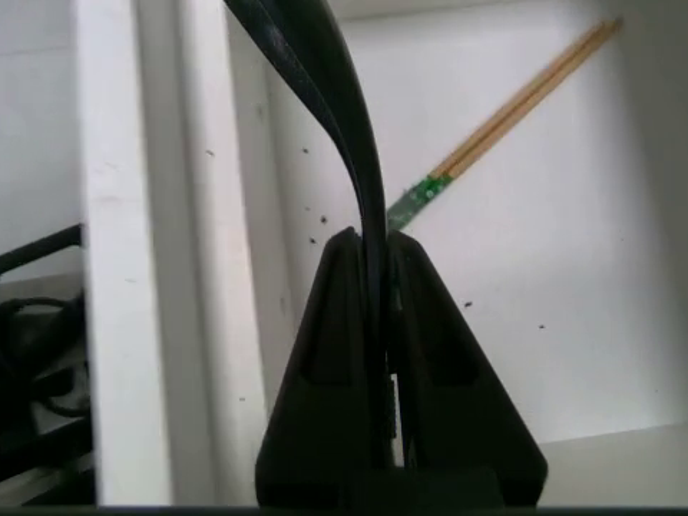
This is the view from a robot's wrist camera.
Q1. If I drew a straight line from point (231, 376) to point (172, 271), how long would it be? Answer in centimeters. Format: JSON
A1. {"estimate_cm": 3.6}

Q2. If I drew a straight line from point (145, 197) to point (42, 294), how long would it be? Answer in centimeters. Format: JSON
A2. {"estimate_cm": 44.0}

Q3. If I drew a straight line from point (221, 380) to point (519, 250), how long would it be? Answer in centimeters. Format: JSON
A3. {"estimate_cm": 20.1}

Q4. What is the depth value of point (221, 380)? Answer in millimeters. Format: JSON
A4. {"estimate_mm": 137}

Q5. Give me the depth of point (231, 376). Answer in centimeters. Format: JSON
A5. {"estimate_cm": 13.8}

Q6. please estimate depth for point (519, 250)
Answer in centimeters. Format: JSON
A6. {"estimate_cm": 27.6}

